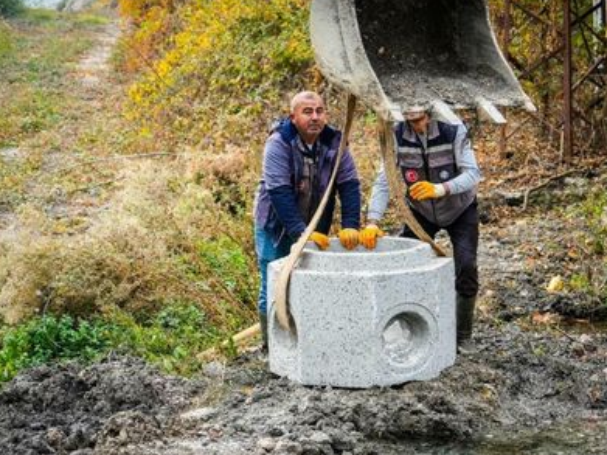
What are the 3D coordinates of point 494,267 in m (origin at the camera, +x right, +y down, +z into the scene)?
(1.63, 0.34, 9.28)

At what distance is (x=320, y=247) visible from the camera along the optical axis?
654cm

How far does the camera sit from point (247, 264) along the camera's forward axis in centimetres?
867

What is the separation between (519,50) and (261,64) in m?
4.03

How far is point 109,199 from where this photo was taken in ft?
41.1

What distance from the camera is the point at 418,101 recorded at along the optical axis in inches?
245

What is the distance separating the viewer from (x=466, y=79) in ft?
21.8

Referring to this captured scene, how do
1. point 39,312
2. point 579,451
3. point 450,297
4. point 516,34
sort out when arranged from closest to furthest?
point 579,451, point 450,297, point 39,312, point 516,34

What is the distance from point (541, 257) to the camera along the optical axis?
9.52m

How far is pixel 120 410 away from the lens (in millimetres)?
6047

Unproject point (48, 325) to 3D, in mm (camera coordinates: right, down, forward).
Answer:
(-1717, 662, 7514)

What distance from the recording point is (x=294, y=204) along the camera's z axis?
6.55 metres

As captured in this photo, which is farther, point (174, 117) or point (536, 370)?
point (174, 117)

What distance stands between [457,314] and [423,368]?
2.90 ft

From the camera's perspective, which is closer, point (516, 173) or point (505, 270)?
point (505, 270)

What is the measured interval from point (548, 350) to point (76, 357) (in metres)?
3.07

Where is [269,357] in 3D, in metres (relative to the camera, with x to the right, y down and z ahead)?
(-0.21, 0.79, 6.62)

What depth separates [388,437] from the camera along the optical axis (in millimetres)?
5531

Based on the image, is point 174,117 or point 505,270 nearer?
point 505,270

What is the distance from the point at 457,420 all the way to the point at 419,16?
103 inches

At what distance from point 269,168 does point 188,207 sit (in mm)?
3164

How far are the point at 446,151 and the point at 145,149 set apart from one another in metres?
9.70

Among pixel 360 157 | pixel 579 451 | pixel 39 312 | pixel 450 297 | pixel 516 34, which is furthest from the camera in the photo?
pixel 516 34
